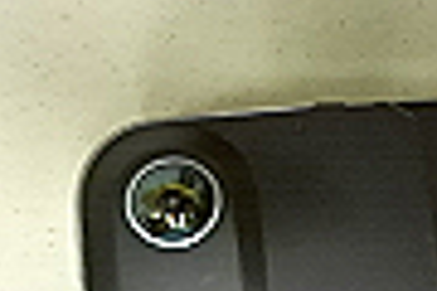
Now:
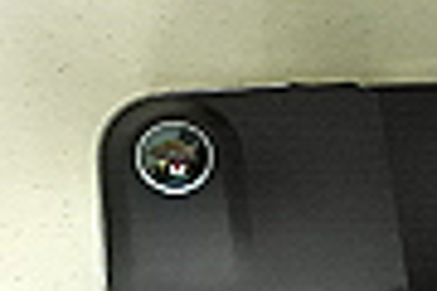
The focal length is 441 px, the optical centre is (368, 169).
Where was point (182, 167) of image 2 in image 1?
[181, 218]
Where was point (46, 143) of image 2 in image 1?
[28, 160]
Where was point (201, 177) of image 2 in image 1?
[204, 228]
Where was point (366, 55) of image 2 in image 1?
[386, 60]
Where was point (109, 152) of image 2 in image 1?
[90, 196]
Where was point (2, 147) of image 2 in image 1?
out of view
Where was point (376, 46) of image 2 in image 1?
[396, 49]
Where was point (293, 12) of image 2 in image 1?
[306, 11]
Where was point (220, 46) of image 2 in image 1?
[226, 49]
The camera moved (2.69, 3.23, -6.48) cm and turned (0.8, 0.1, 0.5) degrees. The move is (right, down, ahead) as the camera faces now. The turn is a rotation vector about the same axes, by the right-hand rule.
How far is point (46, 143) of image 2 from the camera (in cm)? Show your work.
In image 1: (28, 160)
Lens distortion: small
Without the rotation = (28, 160) rotated by (-0.8, -0.1, -0.5) degrees = (27, 169)
Disparity in y = 169 - 143 = 26 px
Pixels from centre = 169 - 169 = 0 px
Depth = (focal length * move down - pixels from centre * move ahead) / disparity = (441 * 3.23 - 0 * (-6.48)) / 26 = (1424.43 - 0) / 26 = 1424.43 / 26 = 54.8 cm
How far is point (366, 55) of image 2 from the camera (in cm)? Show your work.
In image 1: (386, 60)
Lens distortion: small
Without the rotation = (386, 60) rotated by (-0.8, -0.1, -0.5) degrees = (384, 66)
Disparity in x = 384 - 366 = 18 px
Pixels from centre = 384 - 368 = 16 px
Depth = (focal length * move right - pixels from centre * move ahead) / disparity = (441 * 2.69 - 16 * (-6.48)) / 18 = (1186.29 - (-103.68)) / 18 = 1289.97 / 18 = 71.7 cm
